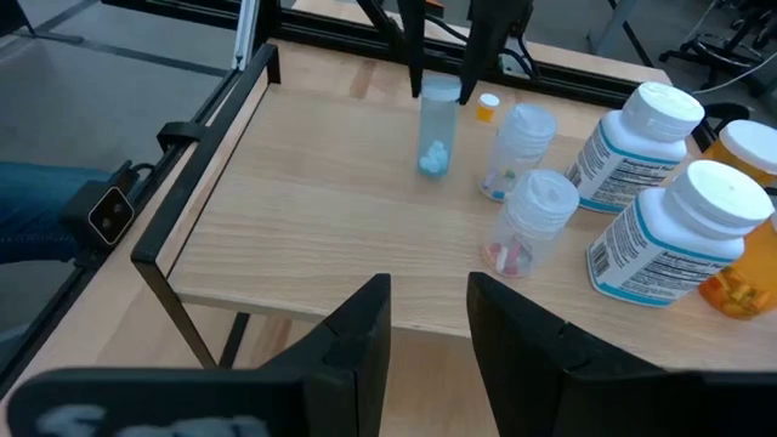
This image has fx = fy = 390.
Measured across, the small white-capped bottle near column 673, row 240 comes to 5.5 centimeters.
The real width of the white round cap near column 662, row 109 is roughly 3.7 centimeters.
Measured point to point, the small white-capped bottle near column 673, row 240 and the small orange bottle near column 741, row 290 are 8.7 centimeters apart.
